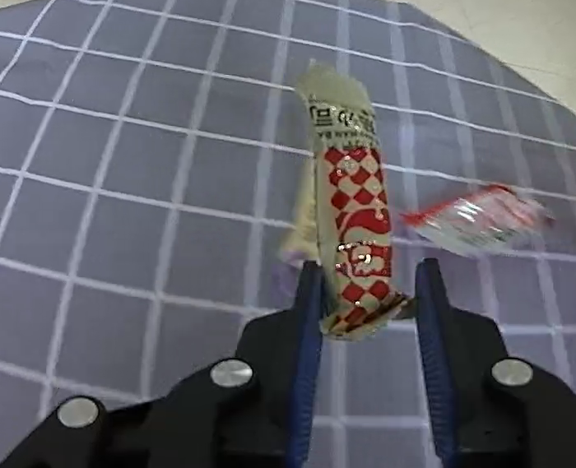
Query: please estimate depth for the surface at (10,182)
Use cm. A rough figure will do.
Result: That's 18 cm.
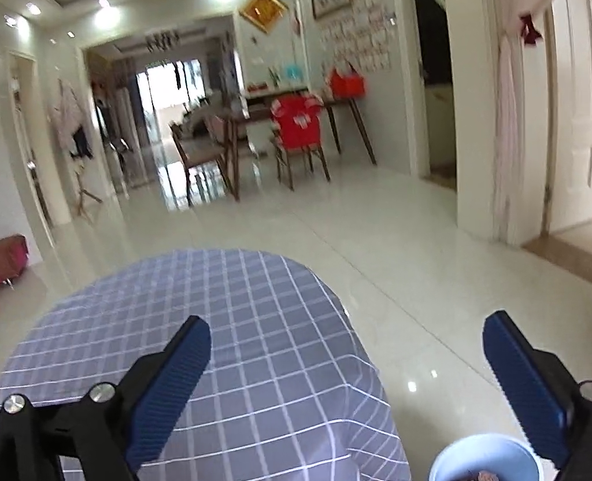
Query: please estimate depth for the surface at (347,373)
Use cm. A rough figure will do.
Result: That's 35 cm.
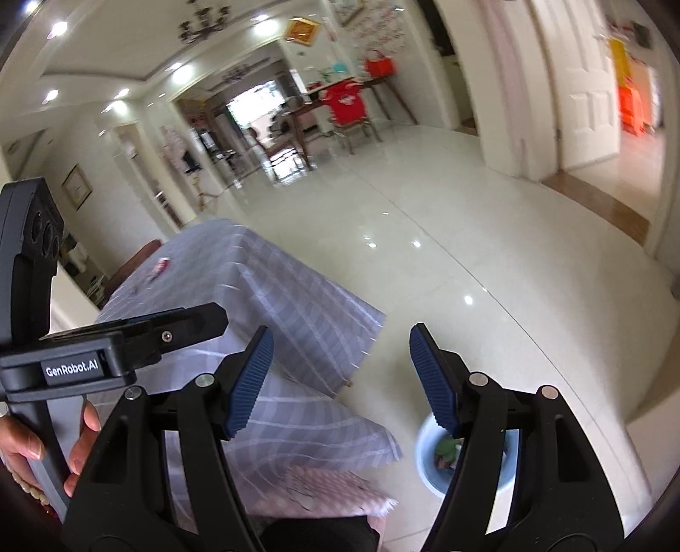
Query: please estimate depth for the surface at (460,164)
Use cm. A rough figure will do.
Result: That's 164 cm.
